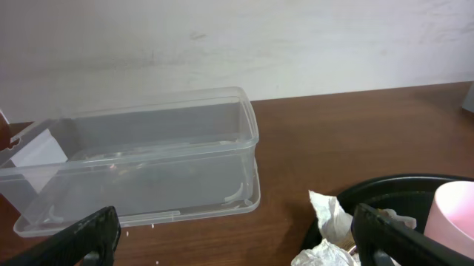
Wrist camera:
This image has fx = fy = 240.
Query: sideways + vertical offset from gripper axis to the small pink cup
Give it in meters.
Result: right 0.162m / down 0.069m
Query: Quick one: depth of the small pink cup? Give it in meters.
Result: 0.181m
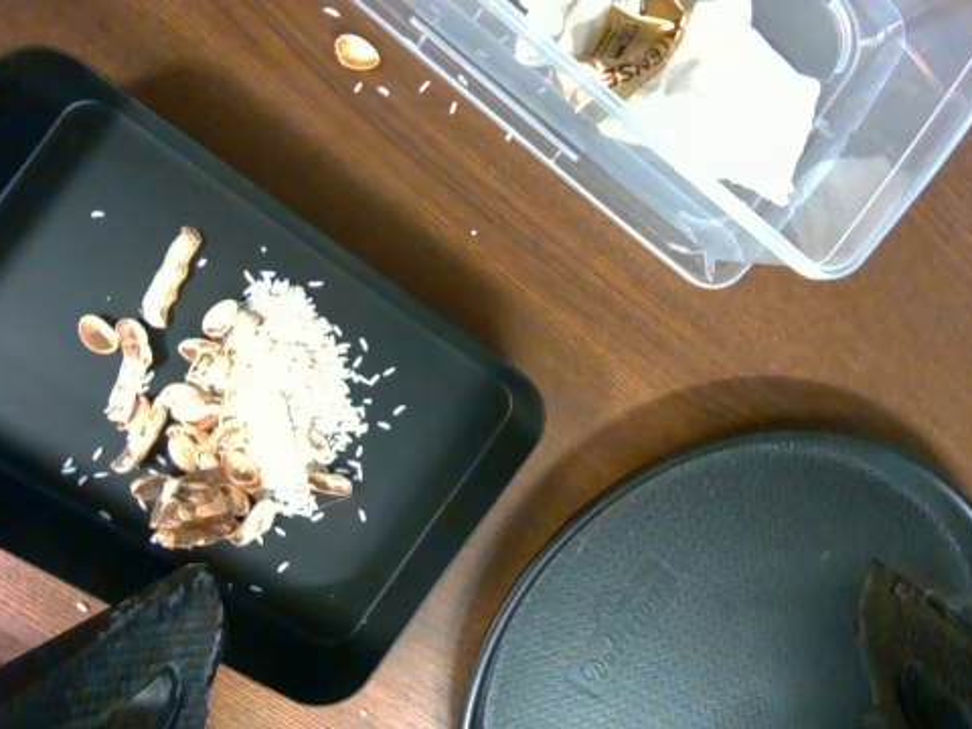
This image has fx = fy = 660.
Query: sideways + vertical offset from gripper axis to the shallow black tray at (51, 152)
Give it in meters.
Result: left 0.224m / up 0.029m
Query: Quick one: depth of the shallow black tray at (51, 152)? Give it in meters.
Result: 0.294m
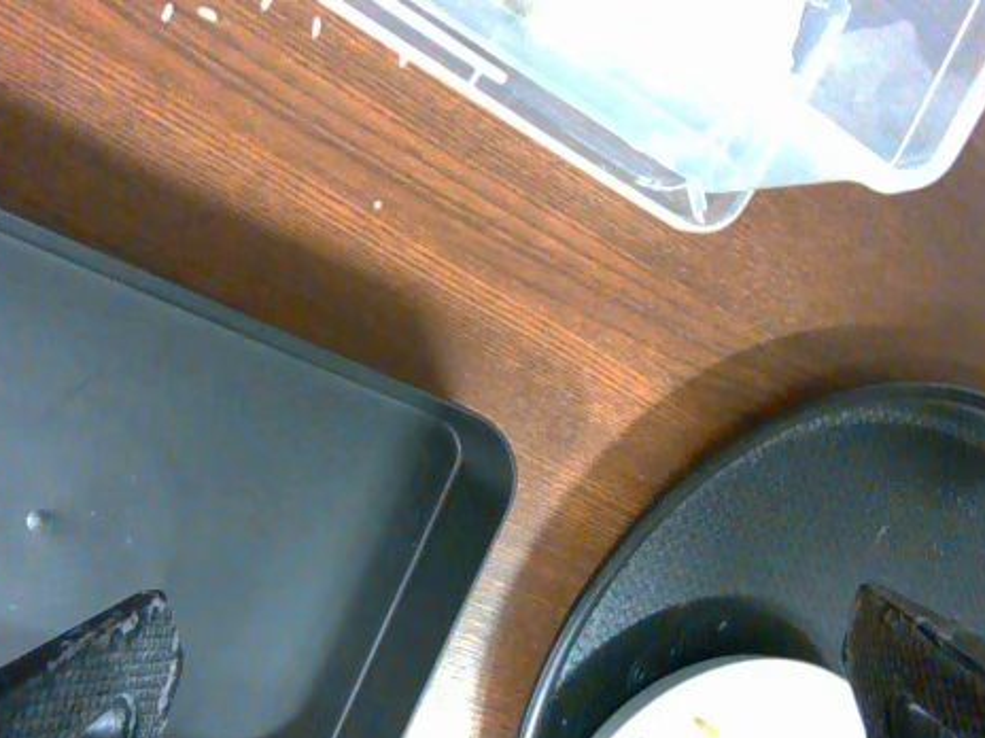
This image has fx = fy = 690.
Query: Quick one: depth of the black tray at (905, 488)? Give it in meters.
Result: 0.335m
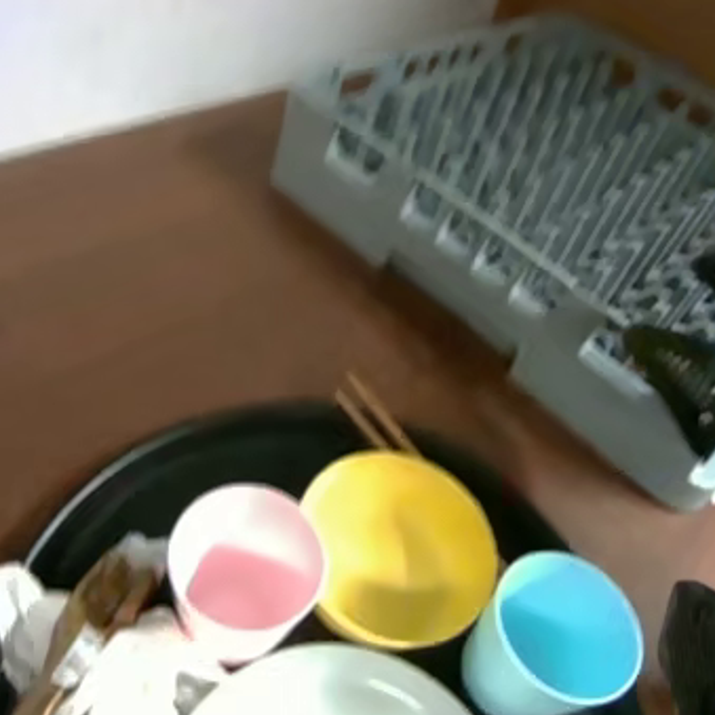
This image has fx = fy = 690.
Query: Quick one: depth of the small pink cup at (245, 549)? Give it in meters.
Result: 0.379m
